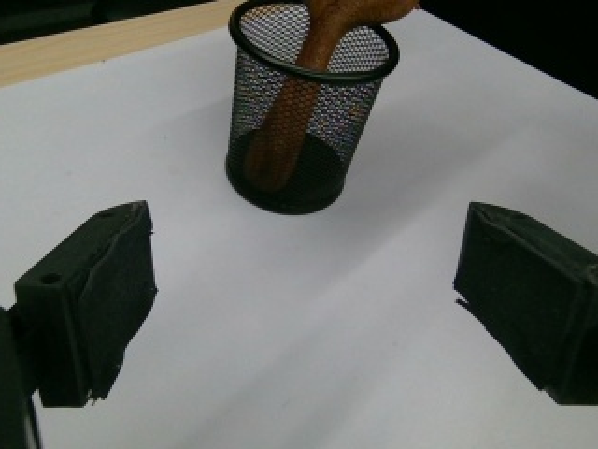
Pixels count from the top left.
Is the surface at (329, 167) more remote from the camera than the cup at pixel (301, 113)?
Yes.
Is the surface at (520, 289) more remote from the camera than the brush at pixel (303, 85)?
No.
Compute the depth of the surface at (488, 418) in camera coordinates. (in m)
0.201 m.
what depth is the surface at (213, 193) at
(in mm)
260 mm.
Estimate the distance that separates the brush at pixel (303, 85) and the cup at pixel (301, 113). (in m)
0.016 m.
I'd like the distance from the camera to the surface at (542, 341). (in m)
0.079 m.
